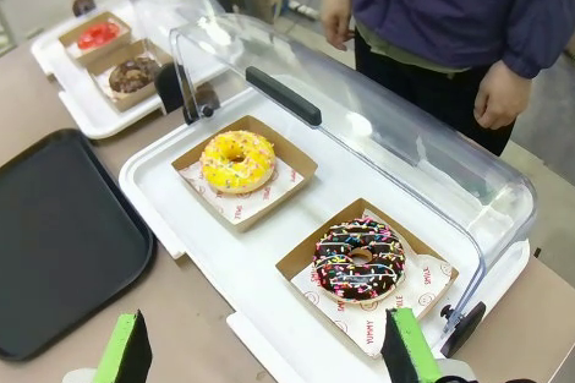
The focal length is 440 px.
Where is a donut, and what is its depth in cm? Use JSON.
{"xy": [365, 239], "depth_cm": 44.7}
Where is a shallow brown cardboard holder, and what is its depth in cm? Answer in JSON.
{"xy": [286, 152], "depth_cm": 56.1}
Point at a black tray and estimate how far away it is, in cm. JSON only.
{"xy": [53, 241], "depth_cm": 53.0}
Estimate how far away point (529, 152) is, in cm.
160.3
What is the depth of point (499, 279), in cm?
42.2
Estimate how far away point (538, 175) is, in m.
1.52
